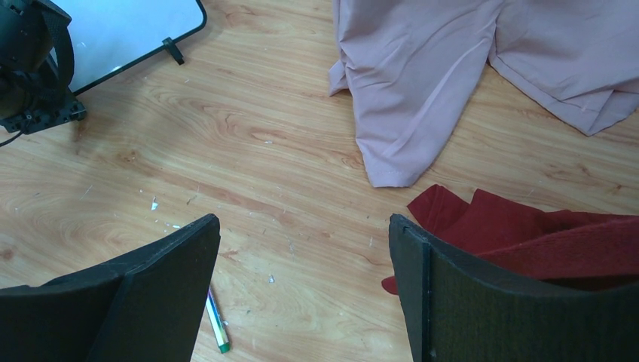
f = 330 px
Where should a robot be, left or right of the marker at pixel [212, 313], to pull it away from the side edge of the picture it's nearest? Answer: right
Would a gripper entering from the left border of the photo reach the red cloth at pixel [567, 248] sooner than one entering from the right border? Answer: no
